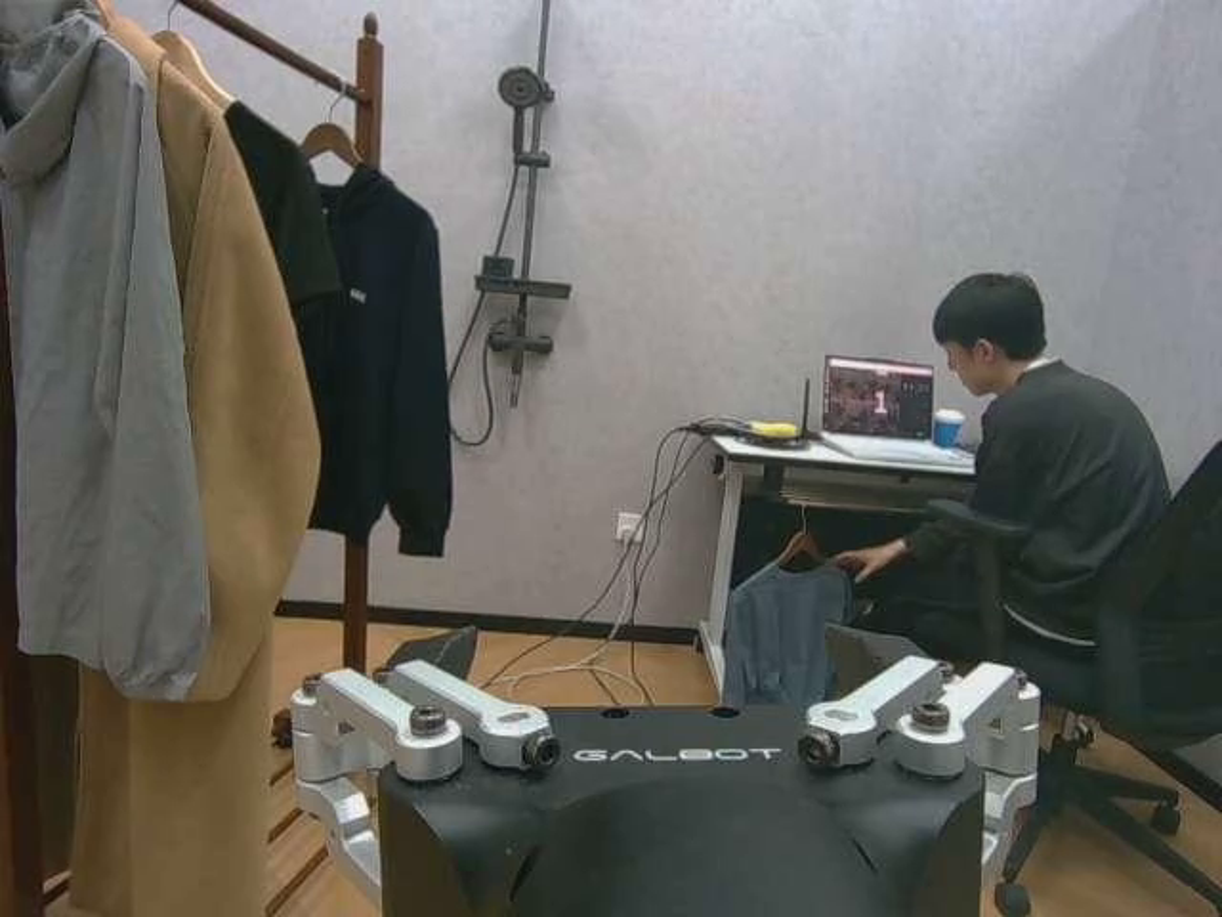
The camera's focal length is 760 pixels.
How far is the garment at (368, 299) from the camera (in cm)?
122.4
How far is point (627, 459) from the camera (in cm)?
240.2
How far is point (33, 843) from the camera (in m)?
0.822
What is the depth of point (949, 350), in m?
1.662
